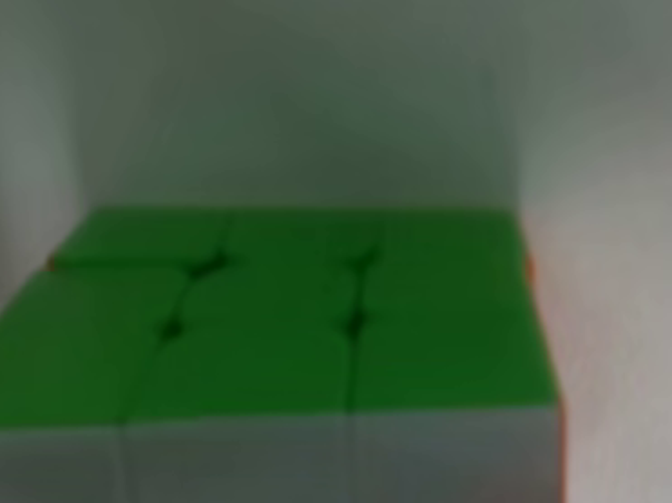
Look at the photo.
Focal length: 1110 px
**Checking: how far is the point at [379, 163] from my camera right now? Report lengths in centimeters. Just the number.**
15.2

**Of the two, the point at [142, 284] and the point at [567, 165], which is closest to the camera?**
point at [142, 284]

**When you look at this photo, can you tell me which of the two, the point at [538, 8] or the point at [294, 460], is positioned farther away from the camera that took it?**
point at [538, 8]

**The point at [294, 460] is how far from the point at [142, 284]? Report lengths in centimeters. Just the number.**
3.8

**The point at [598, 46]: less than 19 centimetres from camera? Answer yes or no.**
Yes.

